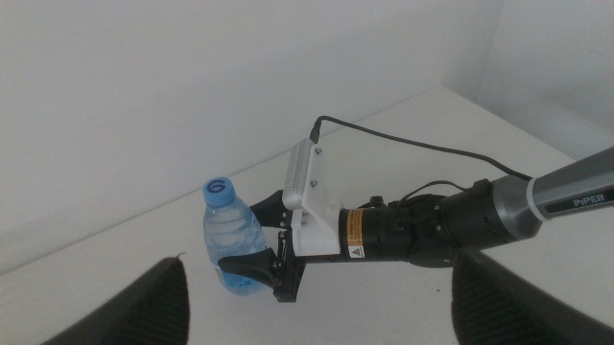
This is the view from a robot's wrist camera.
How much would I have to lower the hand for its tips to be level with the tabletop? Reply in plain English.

I'd estimate 0.373 m.

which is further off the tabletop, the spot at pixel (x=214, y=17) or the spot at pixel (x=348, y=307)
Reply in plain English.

It's the spot at pixel (x=214, y=17).

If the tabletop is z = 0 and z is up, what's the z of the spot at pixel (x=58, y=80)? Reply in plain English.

It's 0.235 m up.

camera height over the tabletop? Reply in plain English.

It's 0.475 m up.

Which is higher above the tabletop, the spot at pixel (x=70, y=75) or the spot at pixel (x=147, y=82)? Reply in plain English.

It's the spot at pixel (x=70, y=75).

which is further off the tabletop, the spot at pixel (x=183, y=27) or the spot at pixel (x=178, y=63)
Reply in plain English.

The spot at pixel (x=183, y=27) is higher.

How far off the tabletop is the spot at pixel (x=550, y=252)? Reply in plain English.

Its height is 0.000 m.

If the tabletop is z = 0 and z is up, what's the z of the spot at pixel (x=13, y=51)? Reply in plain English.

It's 0.279 m up.

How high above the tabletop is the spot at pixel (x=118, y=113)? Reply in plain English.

Its height is 0.171 m.

